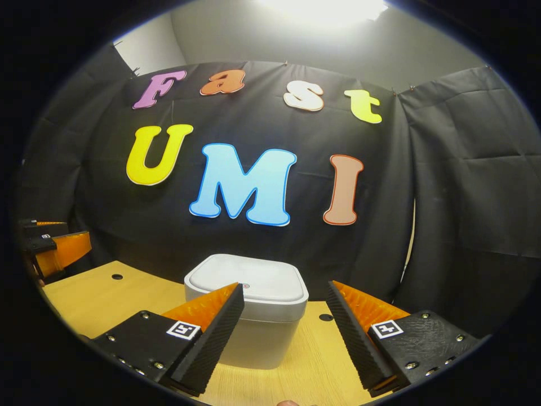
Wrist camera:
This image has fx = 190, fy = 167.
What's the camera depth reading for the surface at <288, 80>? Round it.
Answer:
28 inches.
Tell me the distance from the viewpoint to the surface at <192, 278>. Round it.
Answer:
10 inches.
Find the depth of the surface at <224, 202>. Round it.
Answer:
25 inches.
